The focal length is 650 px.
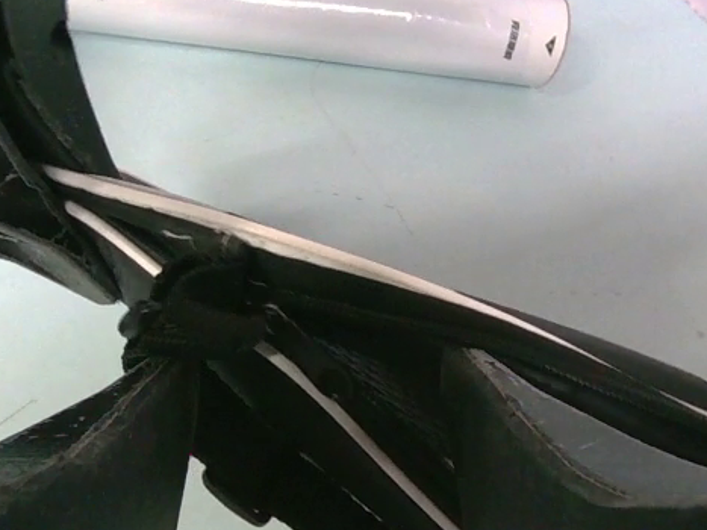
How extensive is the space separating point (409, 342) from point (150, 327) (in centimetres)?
5.4

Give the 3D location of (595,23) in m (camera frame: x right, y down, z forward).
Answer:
(0.210, -0.210, 0.580)

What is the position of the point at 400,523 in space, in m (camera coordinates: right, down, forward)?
(0.011, 0.059, 0.149)

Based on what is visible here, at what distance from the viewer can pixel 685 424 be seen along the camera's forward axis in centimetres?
13.9

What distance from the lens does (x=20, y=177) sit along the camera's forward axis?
0.128 metres

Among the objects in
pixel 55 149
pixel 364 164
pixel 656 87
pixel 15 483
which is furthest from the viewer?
pixel 656 87

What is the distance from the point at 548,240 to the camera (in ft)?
1.434

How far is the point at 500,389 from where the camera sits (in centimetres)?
10.8

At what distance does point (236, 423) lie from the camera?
0.495ft

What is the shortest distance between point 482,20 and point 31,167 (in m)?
0.389

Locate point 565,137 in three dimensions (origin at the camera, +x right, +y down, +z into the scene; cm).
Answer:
(15.6, -9.5, 49.3)

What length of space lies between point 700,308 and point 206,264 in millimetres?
393

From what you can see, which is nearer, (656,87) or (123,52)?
(123,52)

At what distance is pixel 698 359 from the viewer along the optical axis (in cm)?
41.1

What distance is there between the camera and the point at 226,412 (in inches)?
5.93

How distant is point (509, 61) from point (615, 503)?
1.471 feet

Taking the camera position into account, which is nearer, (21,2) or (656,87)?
(21,2)

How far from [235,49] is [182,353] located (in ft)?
1.238

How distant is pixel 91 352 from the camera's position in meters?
0.331

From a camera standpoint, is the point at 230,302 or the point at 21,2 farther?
the point at 230,302

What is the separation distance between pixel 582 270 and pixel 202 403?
1.100 feet

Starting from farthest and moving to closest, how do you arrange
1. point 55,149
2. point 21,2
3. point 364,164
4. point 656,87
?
point 656,87 > point 364,164 > point 55,149 > point 21,2

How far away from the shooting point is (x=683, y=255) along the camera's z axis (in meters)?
0.456
